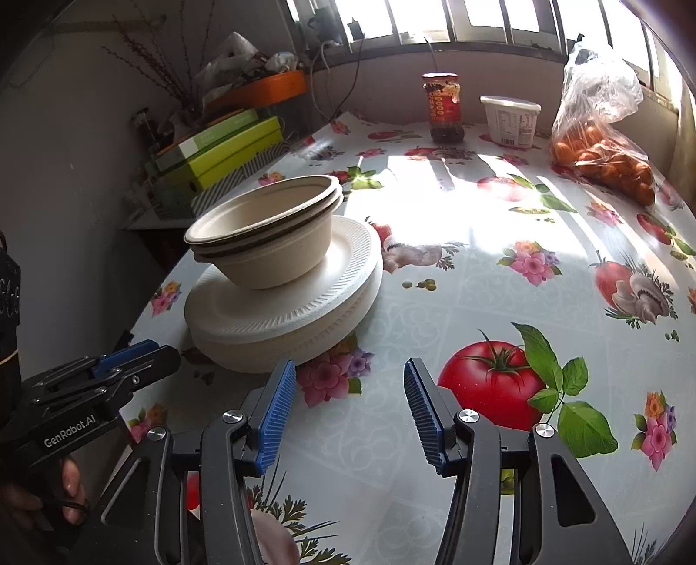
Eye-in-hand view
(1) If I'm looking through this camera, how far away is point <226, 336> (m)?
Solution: around 0.156 m
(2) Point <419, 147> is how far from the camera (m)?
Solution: around 0.414 m
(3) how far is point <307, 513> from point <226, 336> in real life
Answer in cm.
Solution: around 11.7 cm
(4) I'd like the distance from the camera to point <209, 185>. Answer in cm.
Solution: around 45.7 cm
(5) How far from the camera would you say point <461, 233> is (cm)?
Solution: around 22.8 cm
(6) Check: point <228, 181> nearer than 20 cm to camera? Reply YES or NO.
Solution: NO
